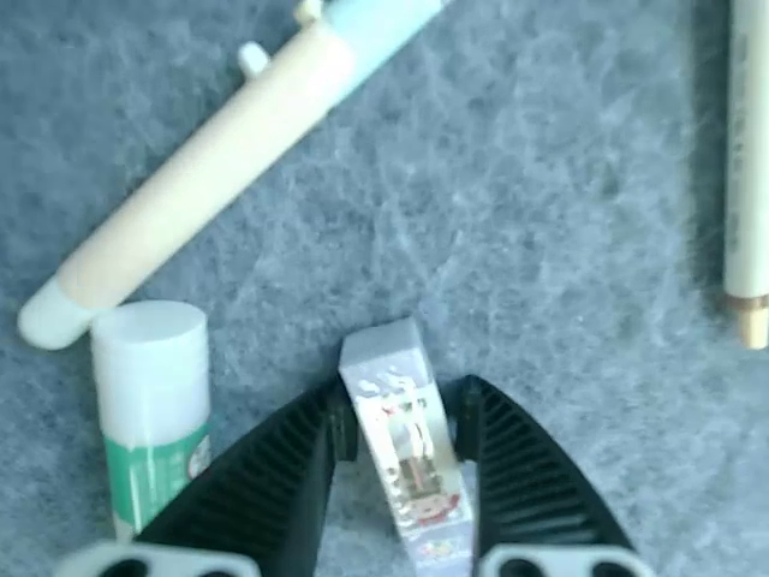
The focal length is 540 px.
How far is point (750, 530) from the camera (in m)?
0.136
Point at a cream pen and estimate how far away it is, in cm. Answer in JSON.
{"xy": [206, 168], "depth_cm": 9.2}
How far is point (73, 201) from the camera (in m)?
0.103
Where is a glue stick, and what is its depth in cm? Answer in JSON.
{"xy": [150, 398], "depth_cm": 9.9}
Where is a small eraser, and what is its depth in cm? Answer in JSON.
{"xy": [403, 446], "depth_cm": 10.3}
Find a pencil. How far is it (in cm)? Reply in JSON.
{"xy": [747, 168], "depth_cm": 9.6}
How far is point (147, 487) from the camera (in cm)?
10.5
